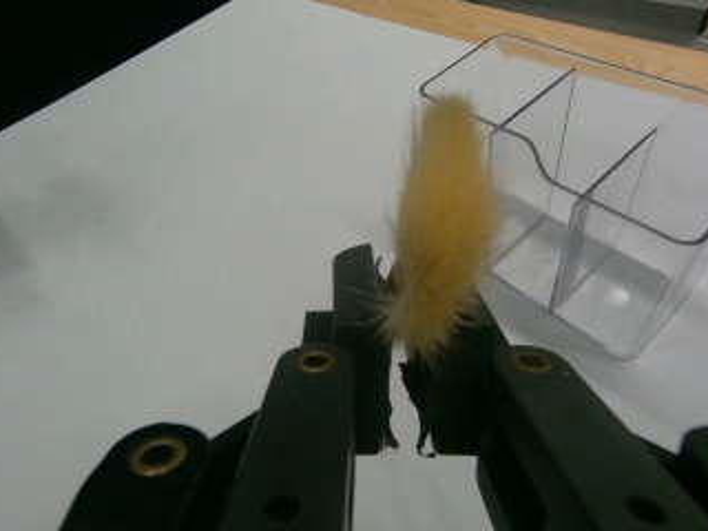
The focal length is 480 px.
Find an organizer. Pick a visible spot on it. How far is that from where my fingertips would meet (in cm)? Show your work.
Where the fingertips would meet: pixel (384, 293), depth ≈ 11.2 cm
Organizer: pixel (631, 155), depth ≈ 19.8 cm
Forward = object depth - fingertip depth = 19.8 - 11.2 = 8.6 cm
Right of the fingertips ≈ 10.9 cm
Down from the fingertips ≈ -5.2 cm
Total distance = sqrt(forward^2 + right^2 + down^2) = sqrt(8.6^2 + 10.9^2 + (-5.2)^2) = 14.8 cm
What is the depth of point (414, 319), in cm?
7.9
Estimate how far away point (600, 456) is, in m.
0.054
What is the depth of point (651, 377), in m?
0.219
